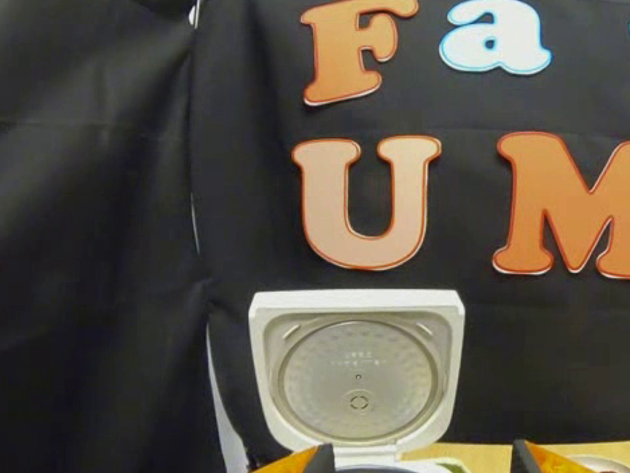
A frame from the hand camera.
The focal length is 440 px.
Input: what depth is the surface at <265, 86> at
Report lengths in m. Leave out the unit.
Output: 1.01
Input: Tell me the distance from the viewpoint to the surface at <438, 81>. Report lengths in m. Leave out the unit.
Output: 0.82
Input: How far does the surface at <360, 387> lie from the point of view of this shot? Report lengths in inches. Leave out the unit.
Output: 18
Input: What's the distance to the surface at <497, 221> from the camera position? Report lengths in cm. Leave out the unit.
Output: 77
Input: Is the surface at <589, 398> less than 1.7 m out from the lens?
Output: Yes
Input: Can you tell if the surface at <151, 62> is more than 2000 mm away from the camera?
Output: No
